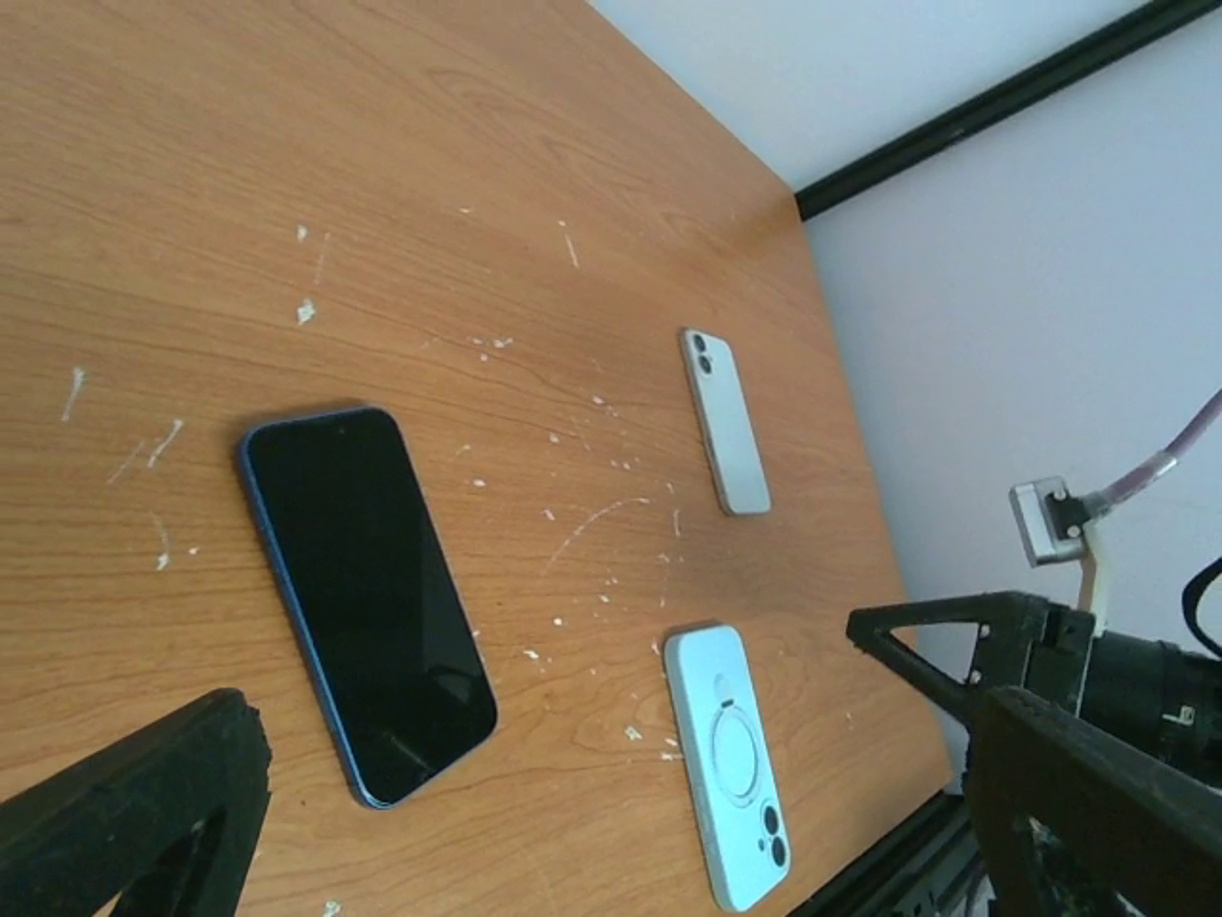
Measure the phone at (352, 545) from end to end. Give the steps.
Real size ≈ 14.6 cm
Endpoints: (307, 417), (434, 776)
Size in pixels = √((434 - 307)² + (776 - 417)²) = 381 px
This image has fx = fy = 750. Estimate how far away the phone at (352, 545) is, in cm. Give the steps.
Distance from the camera = focal length × real size / size in pixels = 750 × 14.6 / 381 = 28.7 cm
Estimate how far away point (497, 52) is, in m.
0.492
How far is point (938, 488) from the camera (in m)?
0.830
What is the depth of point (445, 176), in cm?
41.0
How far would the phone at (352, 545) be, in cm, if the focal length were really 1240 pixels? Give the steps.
Distance from the camera = focal length × real size / size in pixels = 1240 × 14.6 / 381 = 47.5 cm
